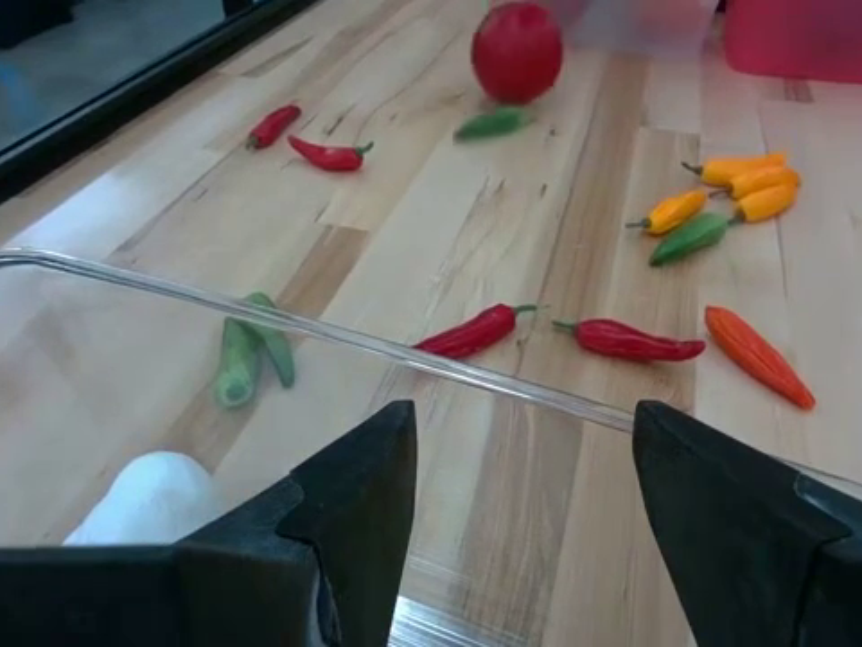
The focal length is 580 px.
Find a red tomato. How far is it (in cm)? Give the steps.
Pixel: (516, 44)
Endpoints: (473, 53), (561, 53)
Size in pixels = 561 − 473 = 88 px
Real size ≈ 6.2 cm
Distance = focal length × real size ÷ size in pixels = 580 × 6.2 ÷ 88 = 40.9 cm
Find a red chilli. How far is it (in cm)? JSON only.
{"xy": [476, 333], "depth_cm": 26.0}
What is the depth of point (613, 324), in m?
0.26
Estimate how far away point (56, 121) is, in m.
0.39
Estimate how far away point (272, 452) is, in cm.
22.6
